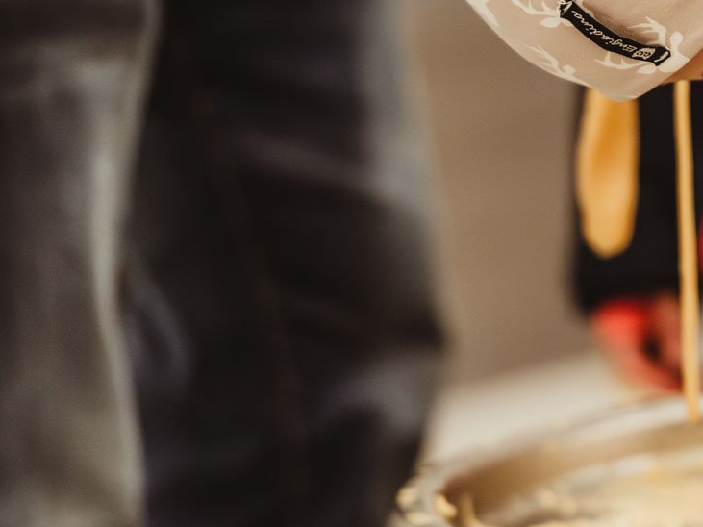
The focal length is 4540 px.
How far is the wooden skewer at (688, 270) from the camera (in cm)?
215.5
